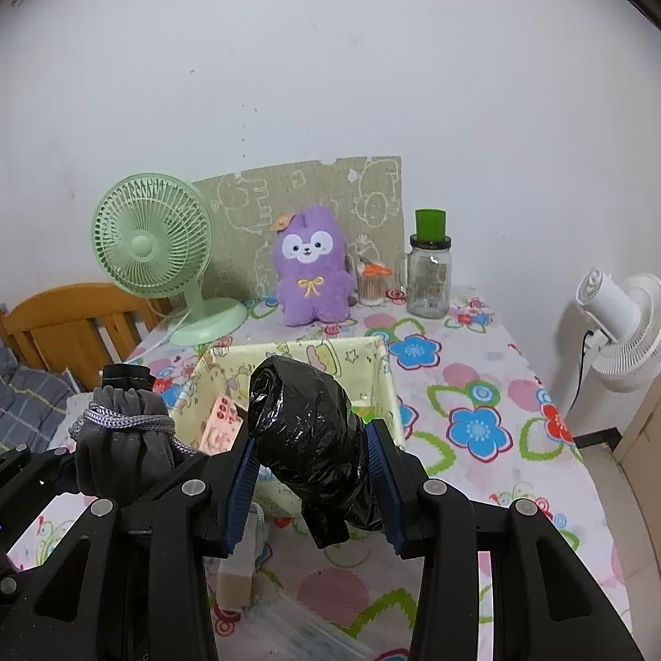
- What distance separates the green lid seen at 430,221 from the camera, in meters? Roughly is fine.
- Close to 0.45 meters.
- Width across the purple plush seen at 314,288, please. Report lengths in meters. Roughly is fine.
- Around 0.12 meters, I'd say.
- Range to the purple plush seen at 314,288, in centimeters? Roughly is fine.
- 53 centimeters from the camera.
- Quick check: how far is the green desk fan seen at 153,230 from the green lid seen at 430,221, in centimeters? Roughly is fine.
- Around 43 centimeters.
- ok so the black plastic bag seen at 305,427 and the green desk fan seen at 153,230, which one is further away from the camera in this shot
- The green desk fan lies farther out.
